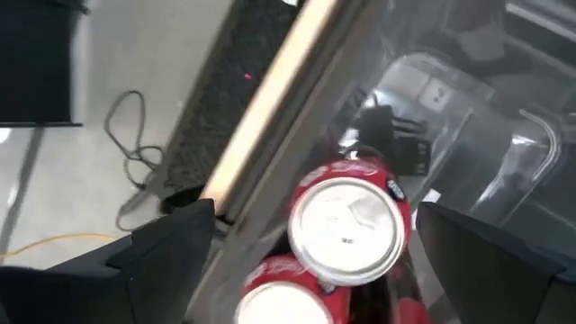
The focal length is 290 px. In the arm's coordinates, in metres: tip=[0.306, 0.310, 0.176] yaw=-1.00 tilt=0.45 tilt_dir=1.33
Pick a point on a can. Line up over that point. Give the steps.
Can: at (348, 223)
Where the gripper would land: (333, 202)
Offset right in the picture ~ 0.007 m
Offset up in the picture ~ -0.010 m
Picture right, in the arm's axes = (cos(yaw), sin(yaw)) = (cos(-1.00), sin(-1.00)) = (0.540, -0.841)
Picture up, in the arm's axes = (-sin(yaw), cos(yaw)) = (0.841, 0.540)
Move = offset right * picture right + offset up * picture up = 0.007 * (0.540, -0.841) + (-0.010) * (0.841, 0.540) = (-0.005, -0.011) m
Target = tip + move = (0.306, 0.310) + (-0.005, -0.011) = (0.301, 0.299) m
Length of the move = sqrt((-0.005)**2 + (-0.011)**2) = 0.012 m
Lined up before the move (within 0.02 m)? 0.012 < 0.02, so yes
